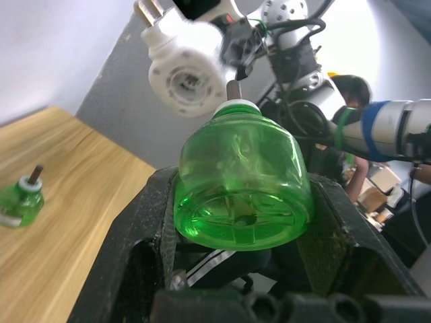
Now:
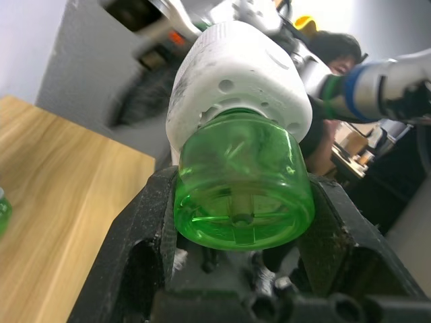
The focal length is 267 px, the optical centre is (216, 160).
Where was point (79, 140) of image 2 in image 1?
[109, 153]
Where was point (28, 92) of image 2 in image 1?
[72, 106]
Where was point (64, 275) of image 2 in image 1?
[79, 273]
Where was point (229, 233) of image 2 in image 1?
on the gripper
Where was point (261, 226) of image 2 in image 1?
on the gripper
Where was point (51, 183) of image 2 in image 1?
[79, 187]
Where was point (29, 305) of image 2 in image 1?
[44, 294]
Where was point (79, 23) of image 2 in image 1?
[127, 53]
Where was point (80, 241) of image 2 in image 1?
[97, 245]
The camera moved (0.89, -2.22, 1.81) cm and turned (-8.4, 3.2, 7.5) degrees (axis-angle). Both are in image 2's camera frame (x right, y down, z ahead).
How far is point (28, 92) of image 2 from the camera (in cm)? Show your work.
In image 1: (72, 106)
Lens distortion: small
Corrected for the turn = (72, 106) rotated by (8.4, -3.2, -7.5) degrees = (37, 83)
Shift in x = 37 − 28 = 9 px, too small to triangulate
Depth by eye ≈ 58.5 cm
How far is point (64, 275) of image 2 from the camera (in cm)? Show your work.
In image 1: (79, 273)
Lens distortion: small
Corrected for the turn = (79, 273) rotated by (8.4, -3.2, -7.5) degrees = (81, 249)
Shift in y = 249 − 275 = -26 px
Pixels from centre = 249 − 160 = 89 px
Depth = (focal length × move down − pixels from centre × move ahead) / shift = (267 × (-2.22) − 89 × 1.81) / (-26) = (-592.74 − 161.09) / (-26) = -753.83 / (-26) = 29.0 cm
